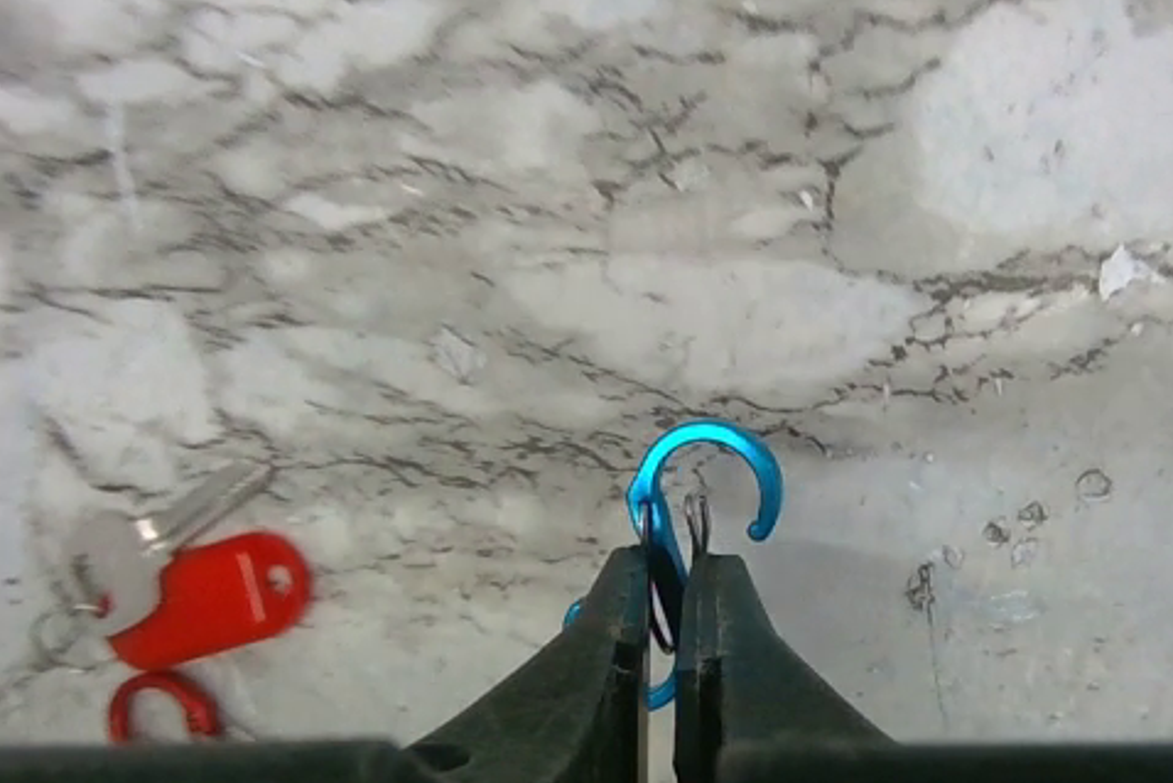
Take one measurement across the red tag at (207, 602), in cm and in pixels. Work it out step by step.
Real size ≈ 2.2 cm
Edges: (191, 548), (222, 649)
Size in pixels = √((222 − 191)² + (649 − 548)²) = 106 px
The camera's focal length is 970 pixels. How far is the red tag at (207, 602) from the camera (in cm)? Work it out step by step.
Depth = focal length × real size ÷ size in pixels = 970 × 2.2 ÷ 106 = 20.1 cm
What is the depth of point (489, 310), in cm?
18.4
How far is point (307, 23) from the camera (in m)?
0.183
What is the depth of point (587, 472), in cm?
18.5
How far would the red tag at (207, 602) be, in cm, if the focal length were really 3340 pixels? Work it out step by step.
Depth = focal length × real size ÷ size in pixels = 3340 × 2.2 ÷ 106 = 69.3 cm
